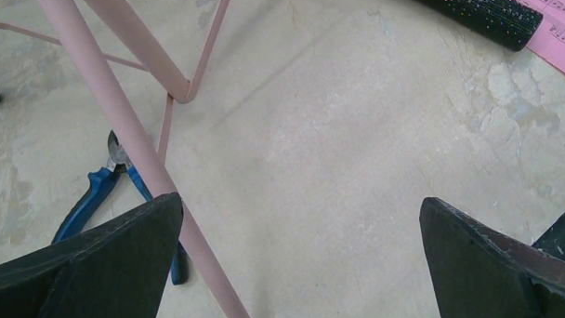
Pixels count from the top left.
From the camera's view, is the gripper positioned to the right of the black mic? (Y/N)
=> N
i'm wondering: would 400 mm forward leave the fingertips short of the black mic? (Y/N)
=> N
